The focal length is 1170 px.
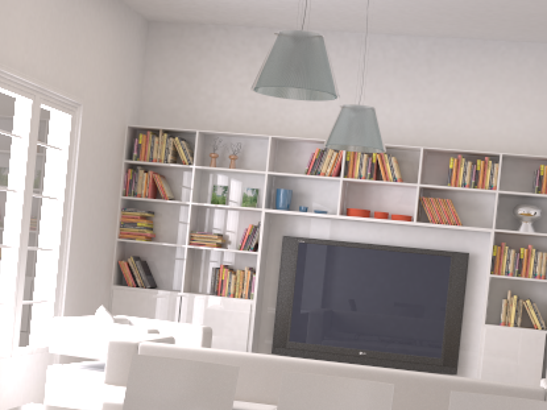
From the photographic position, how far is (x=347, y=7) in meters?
9.69

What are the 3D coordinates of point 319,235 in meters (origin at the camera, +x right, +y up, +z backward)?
(0.41, -0.28, -10.55)

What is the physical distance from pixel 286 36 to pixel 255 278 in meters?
4.64

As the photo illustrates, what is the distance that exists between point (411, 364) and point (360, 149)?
2404mm

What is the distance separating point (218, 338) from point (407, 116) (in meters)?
2.61

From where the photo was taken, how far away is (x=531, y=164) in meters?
10.2

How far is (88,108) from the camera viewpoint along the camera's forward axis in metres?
9.69

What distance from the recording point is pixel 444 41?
10544 mm

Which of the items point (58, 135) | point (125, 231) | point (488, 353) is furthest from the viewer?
point (125, 231)

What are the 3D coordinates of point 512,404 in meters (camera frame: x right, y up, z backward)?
(0.97, -0.81, -4.72)

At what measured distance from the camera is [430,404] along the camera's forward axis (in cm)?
622

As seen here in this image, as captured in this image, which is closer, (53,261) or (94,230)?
(53,261)

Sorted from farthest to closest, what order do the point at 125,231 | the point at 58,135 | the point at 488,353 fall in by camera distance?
1. the point at 125,231
2. the point at 488,353
3. the point at 58,135

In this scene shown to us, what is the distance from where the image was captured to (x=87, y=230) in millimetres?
9873

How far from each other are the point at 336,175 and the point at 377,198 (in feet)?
1.38

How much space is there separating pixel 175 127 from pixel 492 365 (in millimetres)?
3630

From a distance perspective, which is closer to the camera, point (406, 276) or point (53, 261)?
point (53, 261)

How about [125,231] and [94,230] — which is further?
[125,231]

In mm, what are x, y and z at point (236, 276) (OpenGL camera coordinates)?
(-331, -639, -10436)

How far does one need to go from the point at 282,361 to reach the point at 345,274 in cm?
407

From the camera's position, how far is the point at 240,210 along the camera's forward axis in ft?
35.1

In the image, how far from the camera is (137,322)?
894cm

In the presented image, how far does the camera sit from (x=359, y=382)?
4836 mm
